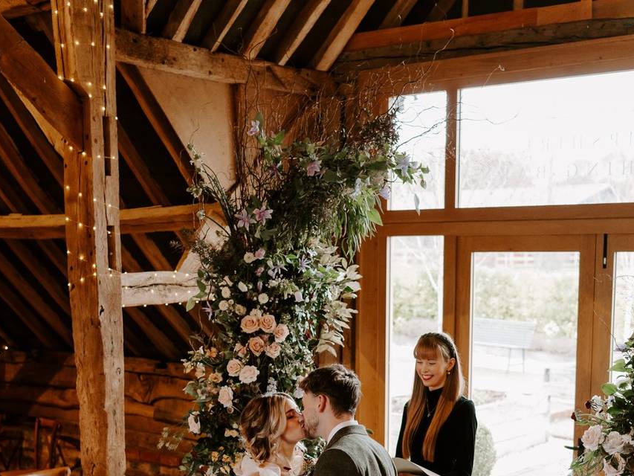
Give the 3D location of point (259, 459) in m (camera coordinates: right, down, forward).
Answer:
(-0.24, 0.93, 2.91)

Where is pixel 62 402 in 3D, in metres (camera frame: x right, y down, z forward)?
(-2.72, 1.76, 7.43)

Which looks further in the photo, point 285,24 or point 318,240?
point 285,24

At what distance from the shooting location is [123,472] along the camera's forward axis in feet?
13.1

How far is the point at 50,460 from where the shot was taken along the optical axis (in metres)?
6.76

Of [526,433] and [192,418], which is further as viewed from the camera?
[526,433]

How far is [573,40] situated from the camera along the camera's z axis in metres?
4.52

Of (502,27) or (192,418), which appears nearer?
(192,418)

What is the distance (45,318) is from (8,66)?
3921mm

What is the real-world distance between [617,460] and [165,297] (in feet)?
10.4

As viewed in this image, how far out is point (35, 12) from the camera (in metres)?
4.39

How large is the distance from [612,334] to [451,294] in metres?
1.11

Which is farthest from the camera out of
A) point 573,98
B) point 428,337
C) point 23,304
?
point 23,304

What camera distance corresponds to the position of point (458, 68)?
4886mm

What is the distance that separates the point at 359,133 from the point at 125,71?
1.75 meters

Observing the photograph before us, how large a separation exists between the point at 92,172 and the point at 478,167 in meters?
2.61

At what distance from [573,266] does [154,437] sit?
14.7 feet

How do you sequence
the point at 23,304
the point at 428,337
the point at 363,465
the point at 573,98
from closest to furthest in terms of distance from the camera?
the point at 363,465
the point at 428,337
the point at 573,98
the point at 23,304

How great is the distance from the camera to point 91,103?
12.4 feet

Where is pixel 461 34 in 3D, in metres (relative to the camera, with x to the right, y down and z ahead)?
(1.03, -1.45, 4.91)

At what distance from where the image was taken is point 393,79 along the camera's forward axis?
500 cm

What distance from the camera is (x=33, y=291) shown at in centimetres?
666

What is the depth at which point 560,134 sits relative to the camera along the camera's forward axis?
4568 millimetres
